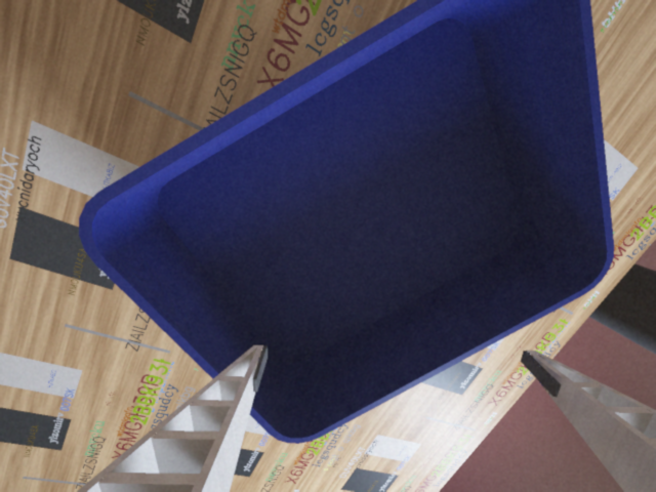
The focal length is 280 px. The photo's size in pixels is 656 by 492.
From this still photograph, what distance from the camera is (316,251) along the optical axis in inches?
7.81

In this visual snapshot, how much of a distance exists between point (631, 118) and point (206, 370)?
1.099 feet

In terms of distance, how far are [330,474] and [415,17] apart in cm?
38.0

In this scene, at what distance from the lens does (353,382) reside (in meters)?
0.190

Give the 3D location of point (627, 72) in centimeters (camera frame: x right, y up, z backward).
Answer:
(20.8, 12.1, -19.2)

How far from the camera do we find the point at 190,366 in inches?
8.61

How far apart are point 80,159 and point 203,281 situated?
98mm

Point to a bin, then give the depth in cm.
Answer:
(375, 209), 19.4 cm

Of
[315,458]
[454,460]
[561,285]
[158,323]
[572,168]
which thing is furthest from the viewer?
[454,460]

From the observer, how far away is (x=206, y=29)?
0.483 ft

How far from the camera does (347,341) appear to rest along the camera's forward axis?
0.225m

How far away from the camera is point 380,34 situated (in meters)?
0.103

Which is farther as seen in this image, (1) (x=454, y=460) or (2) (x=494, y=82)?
(1) (x=454, y=460)

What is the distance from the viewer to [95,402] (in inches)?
8.53

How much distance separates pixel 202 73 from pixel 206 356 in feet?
0.505

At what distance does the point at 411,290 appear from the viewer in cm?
22.3

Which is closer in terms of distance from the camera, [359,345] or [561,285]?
[561,285]

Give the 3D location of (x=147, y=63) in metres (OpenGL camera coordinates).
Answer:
(-0.097, 0.098, -0.148)
